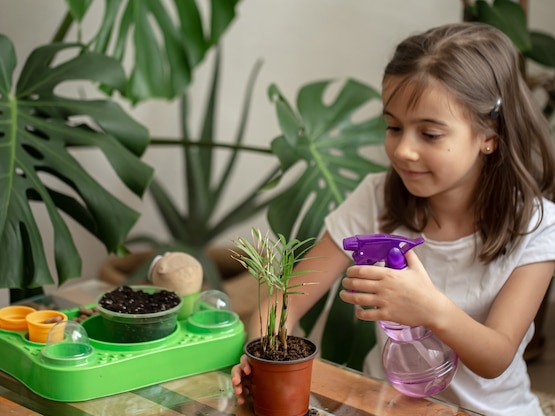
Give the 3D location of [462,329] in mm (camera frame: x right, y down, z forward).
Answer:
(280, 184, 1208)

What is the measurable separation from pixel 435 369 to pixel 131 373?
44 cm

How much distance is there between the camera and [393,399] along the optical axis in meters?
1.17

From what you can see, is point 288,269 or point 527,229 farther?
point 527,229

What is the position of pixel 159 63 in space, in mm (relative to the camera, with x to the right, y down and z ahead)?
(-313, -384, 2122)

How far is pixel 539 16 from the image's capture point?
2.77 meters

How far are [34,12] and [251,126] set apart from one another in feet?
3.00

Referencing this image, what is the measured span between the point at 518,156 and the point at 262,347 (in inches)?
25.2

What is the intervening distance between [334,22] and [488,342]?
184cm

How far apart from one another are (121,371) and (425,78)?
0.69 m

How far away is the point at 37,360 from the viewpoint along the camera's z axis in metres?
1.17

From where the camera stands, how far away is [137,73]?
6.88 feet

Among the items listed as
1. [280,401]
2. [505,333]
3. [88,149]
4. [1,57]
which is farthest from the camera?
[88,149]

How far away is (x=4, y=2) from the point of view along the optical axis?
2351 millimetres

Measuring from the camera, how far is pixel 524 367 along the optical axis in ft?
5.00

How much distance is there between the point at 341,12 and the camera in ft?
9.38

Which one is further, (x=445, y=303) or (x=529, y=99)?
(x=529, y=99)

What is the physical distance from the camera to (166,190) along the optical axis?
3.00 metres

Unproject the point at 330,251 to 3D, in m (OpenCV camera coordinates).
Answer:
(0.10, 0.08, 1.54)

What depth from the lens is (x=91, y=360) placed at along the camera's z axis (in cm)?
117

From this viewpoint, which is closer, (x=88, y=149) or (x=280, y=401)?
(x=280, y=401)

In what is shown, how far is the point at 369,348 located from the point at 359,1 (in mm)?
1590

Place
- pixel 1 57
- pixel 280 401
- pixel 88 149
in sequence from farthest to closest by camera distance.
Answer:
pixel 88 149, pixel 1 57, pixel 280 401
